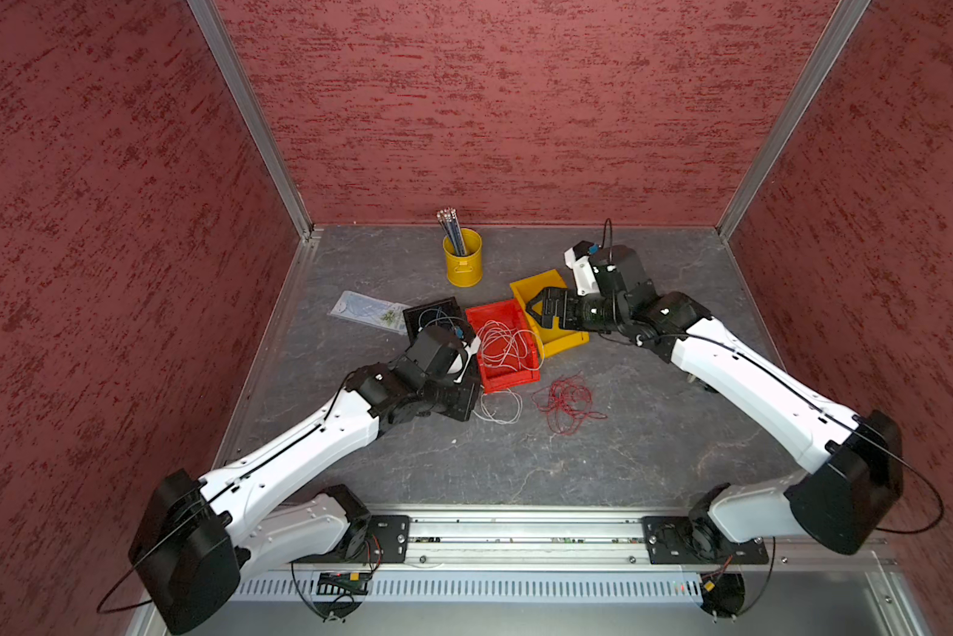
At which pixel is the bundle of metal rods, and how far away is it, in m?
(448, 217), 1.008 m
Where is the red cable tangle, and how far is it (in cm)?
(564, 403), 92.0 cm
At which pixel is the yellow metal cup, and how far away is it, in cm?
(461, 272), 106.1 cm
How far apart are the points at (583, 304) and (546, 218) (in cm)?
59.5
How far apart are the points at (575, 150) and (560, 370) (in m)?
0.53
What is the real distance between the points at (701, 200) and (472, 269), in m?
0.67
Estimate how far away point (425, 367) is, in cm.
60.1
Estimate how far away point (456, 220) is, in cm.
102.6
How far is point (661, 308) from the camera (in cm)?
56.5
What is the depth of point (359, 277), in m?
1.13
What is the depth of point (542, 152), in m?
1.08
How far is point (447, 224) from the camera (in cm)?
102.0
